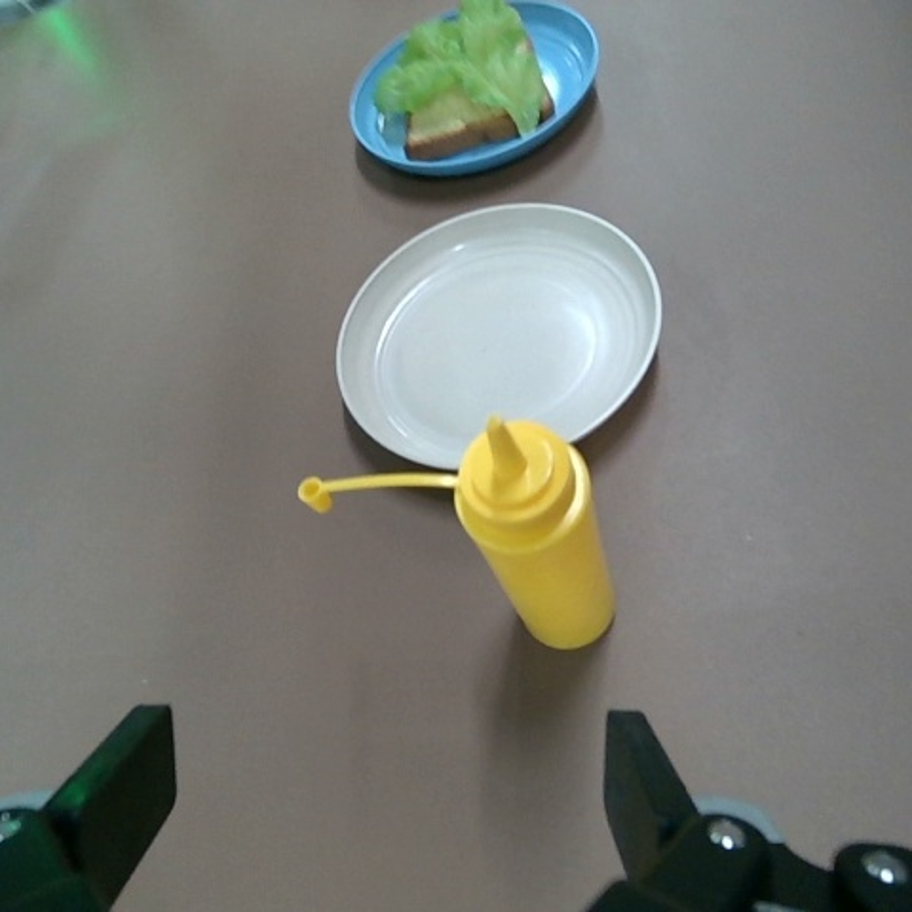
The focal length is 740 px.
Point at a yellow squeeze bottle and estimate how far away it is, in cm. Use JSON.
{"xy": [523, 485], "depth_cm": 23.5}
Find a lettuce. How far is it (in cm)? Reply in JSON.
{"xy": [468, 52], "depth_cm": 55.5}
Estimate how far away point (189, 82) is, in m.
0.737
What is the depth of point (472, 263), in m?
0.491
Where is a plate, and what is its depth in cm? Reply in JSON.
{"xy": [513, 312], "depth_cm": 46.4}
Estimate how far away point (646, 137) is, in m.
0.519
